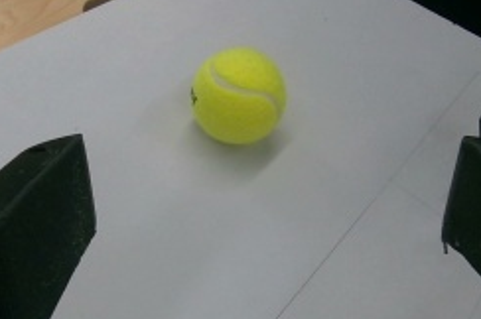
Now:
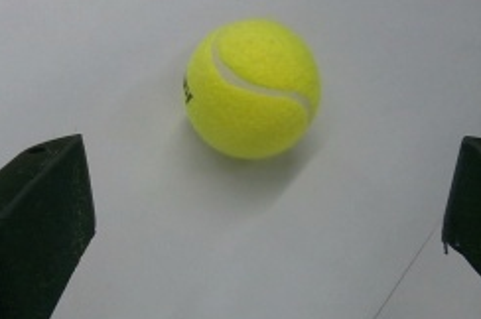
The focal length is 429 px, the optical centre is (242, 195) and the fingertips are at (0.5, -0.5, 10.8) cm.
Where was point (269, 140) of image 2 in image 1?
[250, 129]
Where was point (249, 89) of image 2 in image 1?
[234, 91]
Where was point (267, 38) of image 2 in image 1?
[246, 57]
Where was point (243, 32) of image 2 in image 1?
[230, 54]
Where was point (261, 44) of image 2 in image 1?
[242, 61]
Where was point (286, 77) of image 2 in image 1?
[259, 83]
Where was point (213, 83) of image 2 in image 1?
[210, 88]
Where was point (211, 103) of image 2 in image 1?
[209, 101]
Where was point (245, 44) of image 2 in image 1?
[231, 61]
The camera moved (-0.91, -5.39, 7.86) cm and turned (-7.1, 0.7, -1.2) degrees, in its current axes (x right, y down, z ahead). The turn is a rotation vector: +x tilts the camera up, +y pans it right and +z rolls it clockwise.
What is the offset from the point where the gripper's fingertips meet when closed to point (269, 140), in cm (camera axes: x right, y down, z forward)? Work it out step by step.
In image 1: (250, 129)
Lens distortion: small
Without the rotation = (250, 129) rotated by (7.1, -0.7, 1.2) degrees = (247, 73)
Disparity in y = 73 - 140 = -67 px
Pixels from centre = 73 - 195 = -122 px
Depth = (focal length * move down - pixels from centre * move ahead) / disparity = (429 * (-5.39) - (-122) * 7.86) / (-67) = (-2312.31 - (-958.92)) / (-67) = -1353.39 / (-67) = 20.2 cm
Right of the camera = (x - centre x) * depth / focal length = (269 - 242) * 20.2 / 429 = 1.3 cm
Down from the camera = (y - centre y) * depth / focal length = (140 - 195) * 20.2 / 429 = -2.6 cm
Offset = (right, down, depth) - fingertips = (1.3, -2.6, 20.2) - (0.5, -0.5, 10.8) = (0.8, -2.1, 9.4) cm
Between the fingers? no
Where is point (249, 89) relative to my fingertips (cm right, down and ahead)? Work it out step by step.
In image 1: (234, 91)
Lens distortion: small
Without the rotation = (234, 91) rotated by (7.1, -0.7, 1.2) degrees = (231, 32)
Disparity in y = 32 - 89 = -57 px
Pixels from centre = 32 - 195 = -163 px
Depth = (focal length * move down - pixels from centre * move ahead) / disparity = (429 * (-5.39) - (-163) * 7.86) / (-57) = (-2312.31 - (-1281.18)) / (-57) = -1031.13 / (-57) = 18.1 cm
Right of the camera = (x - centre x) * depth / focal length = (249 - 242) * 18.1 / 429 = 0.3 cm
Down from the camera = (y - centre y) * depth / focal length = (89 - 195) * 18.1 / 429 = -4.5 cm
Offset = (right, down, depth) - fingertips = (0.3, -4.5, 18.1) - (0.5, -0.5, 10.8) = (-0.2, -4.0, 7.3) cm
Between the fingers? no
